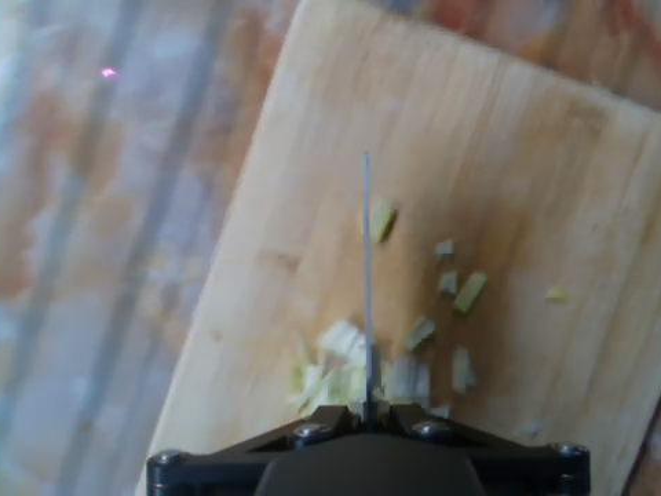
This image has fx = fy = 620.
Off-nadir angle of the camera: 6 degrees
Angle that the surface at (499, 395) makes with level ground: 1 degree
